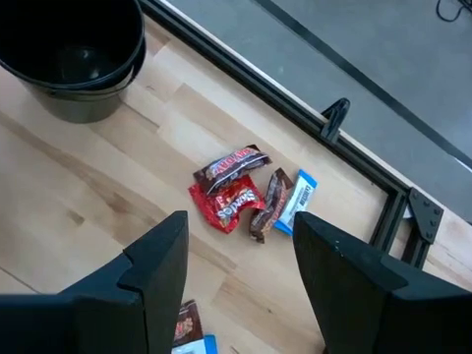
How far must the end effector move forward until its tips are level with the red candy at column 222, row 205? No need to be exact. around 10 inches
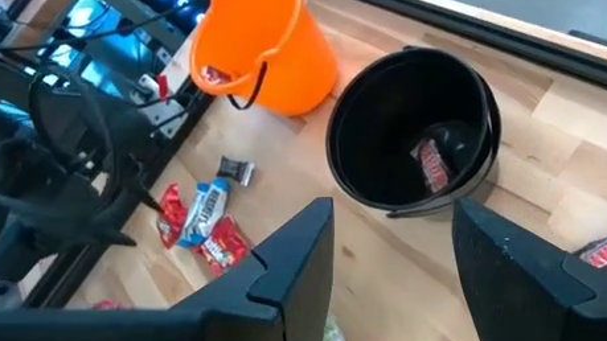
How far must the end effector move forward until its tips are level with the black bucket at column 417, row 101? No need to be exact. around 13 inches
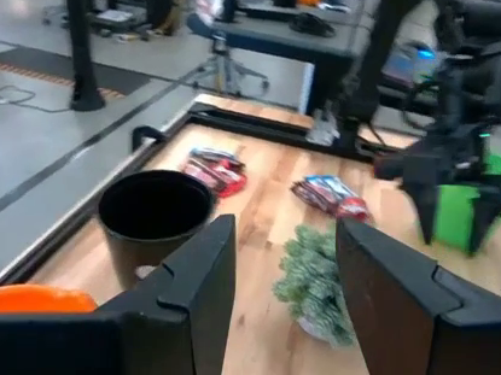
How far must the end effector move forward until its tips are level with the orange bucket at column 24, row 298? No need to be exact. around 7 inches
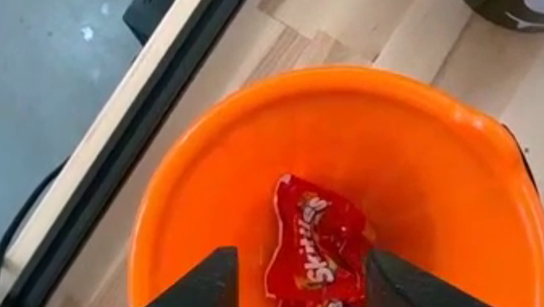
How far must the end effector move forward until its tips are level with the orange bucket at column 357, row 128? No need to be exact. around 6 inches
